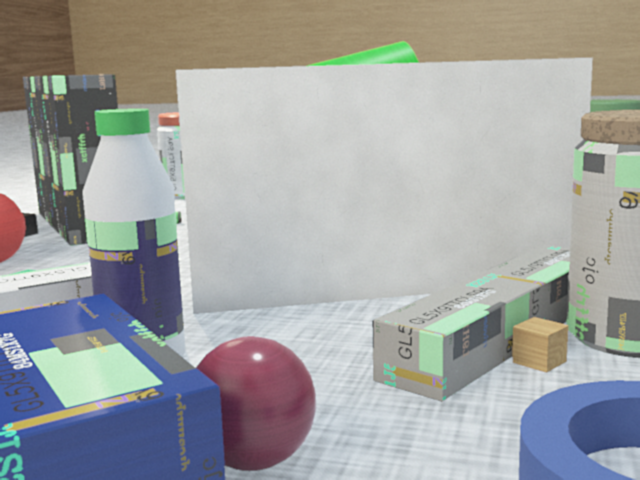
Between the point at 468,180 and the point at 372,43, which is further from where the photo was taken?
the point at 372,43

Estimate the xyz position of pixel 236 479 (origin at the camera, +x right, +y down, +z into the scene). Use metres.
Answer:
(-0.035, 0.101, 0.320)

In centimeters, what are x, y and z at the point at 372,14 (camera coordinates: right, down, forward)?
(26.4, -113.5, 381.0)

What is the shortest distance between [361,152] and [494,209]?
112 mm

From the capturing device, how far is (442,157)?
54.9 cm

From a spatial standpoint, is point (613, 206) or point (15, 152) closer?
point (613, 206)

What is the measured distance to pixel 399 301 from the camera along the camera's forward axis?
0.555 meters

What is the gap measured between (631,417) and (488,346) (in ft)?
0.319

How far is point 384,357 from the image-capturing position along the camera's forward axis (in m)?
0.406

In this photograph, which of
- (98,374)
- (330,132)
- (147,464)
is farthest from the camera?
(330,132)

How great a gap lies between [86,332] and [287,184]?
0.235 meters

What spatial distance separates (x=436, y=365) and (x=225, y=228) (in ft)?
0.676

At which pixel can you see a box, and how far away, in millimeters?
(65,144), 747 millimeters

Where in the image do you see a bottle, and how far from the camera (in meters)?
(134,226), 0.424 meters

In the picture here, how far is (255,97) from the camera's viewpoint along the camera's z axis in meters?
0.516

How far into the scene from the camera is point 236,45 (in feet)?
13.300

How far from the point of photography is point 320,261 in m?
0.549

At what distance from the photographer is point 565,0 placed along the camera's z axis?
3.539 metres

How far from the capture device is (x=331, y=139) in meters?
0.532
